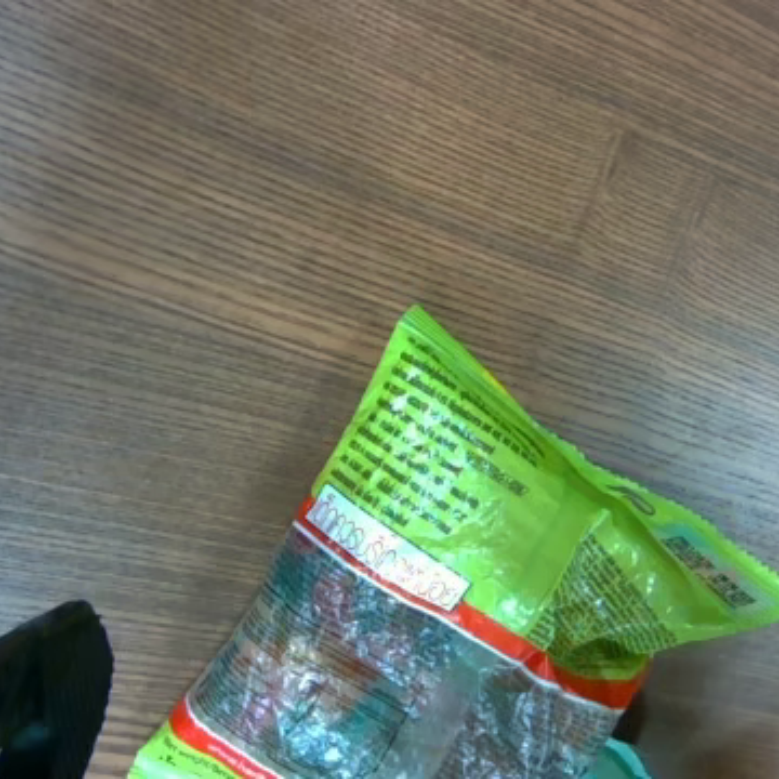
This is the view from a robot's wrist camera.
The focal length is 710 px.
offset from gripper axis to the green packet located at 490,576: 0.9 cm to the right, 5.7 cm down.
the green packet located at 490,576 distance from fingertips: 9.7 cm.
